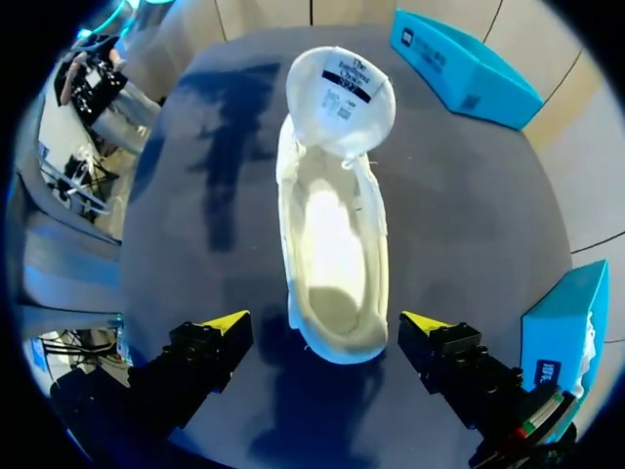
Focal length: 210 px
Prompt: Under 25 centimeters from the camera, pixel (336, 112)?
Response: yes

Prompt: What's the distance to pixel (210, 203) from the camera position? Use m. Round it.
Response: About 0.24 meters.

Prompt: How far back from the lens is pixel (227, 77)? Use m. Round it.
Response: Its depth is about 0.32 meters.

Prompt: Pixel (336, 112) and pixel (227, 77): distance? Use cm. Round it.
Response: The distance is about 43 centimeters.

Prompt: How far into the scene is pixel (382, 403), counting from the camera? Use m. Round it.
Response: 0.18 meters.

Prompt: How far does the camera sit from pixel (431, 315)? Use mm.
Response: I'd say 209 millimeters.

